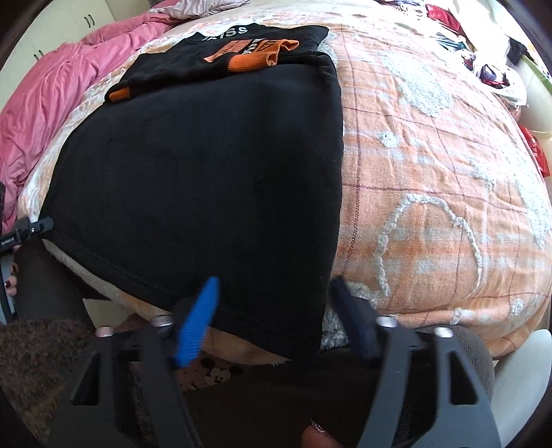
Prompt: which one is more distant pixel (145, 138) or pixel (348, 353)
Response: pixel (145, 138)

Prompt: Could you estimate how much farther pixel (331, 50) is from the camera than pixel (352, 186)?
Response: roughly 8.6 cm

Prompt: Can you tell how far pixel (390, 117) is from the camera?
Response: roughly 13.8 cm

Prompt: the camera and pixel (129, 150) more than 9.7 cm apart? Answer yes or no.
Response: yes

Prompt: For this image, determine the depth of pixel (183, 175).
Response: roughly 14.3 cm

